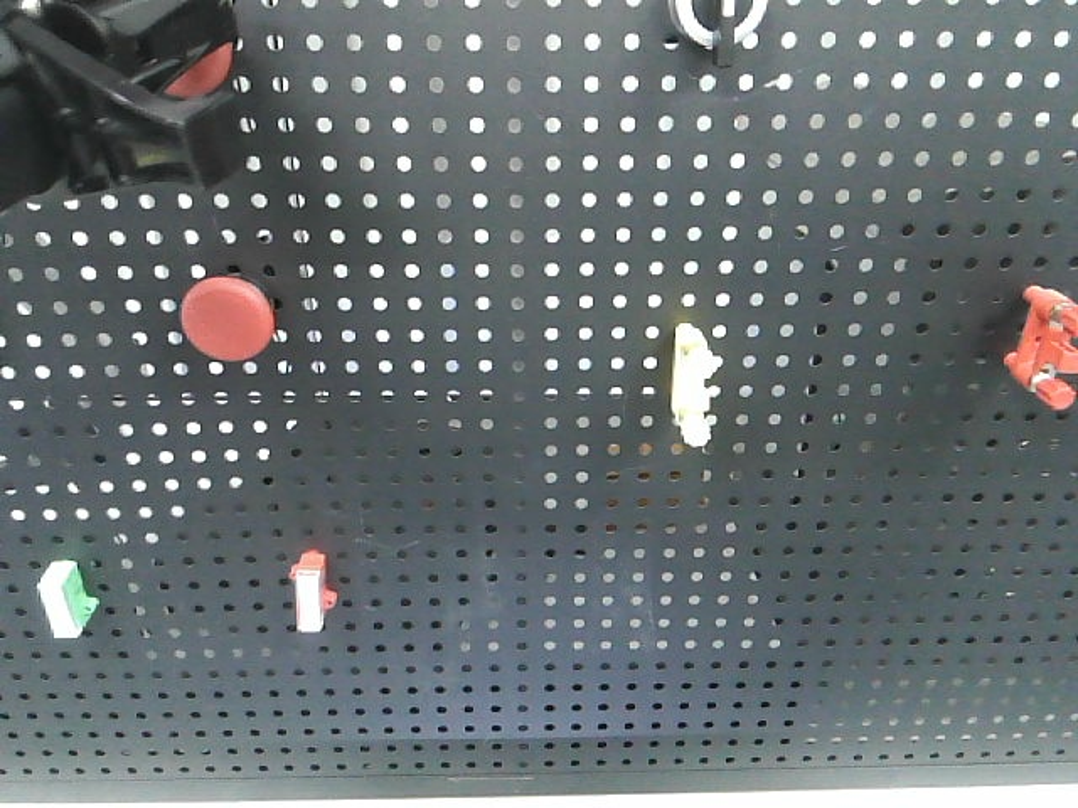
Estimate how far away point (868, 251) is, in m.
0.376
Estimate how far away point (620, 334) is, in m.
0.390
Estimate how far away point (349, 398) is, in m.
0.400
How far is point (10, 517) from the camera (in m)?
0.424
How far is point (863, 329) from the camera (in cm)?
39.3
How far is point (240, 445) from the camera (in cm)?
41.1
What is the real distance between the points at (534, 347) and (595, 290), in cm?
4.0
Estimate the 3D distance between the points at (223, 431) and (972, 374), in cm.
36.8
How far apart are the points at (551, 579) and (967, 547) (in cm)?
22.5
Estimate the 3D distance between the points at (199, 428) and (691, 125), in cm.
27.1
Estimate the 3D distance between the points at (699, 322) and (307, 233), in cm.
18.2
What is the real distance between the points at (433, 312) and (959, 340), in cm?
25.0
